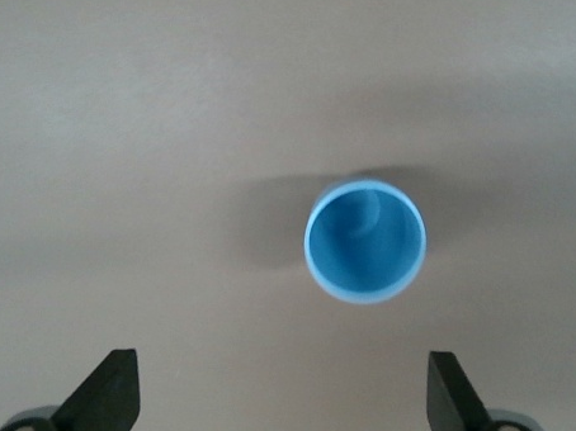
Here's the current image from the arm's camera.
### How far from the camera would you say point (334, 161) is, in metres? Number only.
0.401

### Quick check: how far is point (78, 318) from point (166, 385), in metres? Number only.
0.098

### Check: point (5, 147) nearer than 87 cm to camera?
yes

